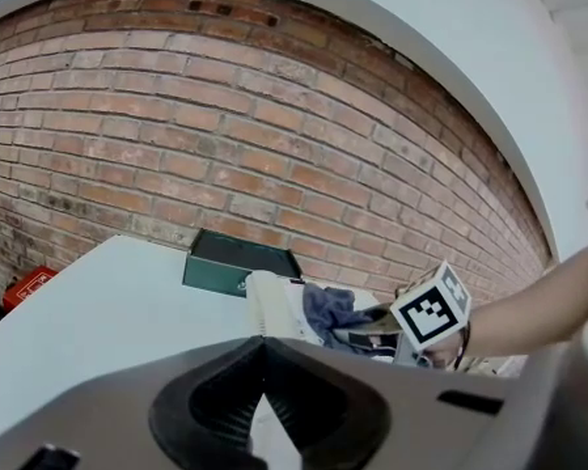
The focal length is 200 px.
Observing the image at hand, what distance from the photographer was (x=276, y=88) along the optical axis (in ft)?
1.324

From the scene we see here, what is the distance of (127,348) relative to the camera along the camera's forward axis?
188 mm

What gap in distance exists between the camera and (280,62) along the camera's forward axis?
0.383 meters

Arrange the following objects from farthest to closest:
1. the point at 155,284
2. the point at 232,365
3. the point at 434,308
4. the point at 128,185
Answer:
the point at 128,185 > the point at 155,284 > the point at 434,308 > the point at 232,365

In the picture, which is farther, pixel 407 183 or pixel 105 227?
pixel 407 183

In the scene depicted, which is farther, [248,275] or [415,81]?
[415,81]

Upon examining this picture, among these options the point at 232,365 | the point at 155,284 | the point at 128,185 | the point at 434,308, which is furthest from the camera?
the point at 128,185

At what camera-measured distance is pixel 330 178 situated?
50.6 centimetres

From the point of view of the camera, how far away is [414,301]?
207 mm

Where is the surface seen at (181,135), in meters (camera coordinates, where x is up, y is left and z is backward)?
(0.237, 0.256, -0.388)

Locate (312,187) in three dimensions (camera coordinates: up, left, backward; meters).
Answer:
(0.121, -0.048, -0.503)

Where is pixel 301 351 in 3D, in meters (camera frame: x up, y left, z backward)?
(-0.057, -0.005, -0.089)

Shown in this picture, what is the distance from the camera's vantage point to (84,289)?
22.2cm

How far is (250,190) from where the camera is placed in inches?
18.49

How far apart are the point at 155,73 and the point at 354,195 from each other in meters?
0.594

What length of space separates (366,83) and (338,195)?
31.1 centimetres

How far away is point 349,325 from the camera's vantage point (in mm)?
292

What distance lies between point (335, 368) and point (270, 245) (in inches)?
18.27

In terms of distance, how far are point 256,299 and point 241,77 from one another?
1.566 feet

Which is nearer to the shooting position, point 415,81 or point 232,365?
point 232,365

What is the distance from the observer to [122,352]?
0.179 meters

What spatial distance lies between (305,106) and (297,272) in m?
0.393

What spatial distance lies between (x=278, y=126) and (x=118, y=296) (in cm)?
48.9
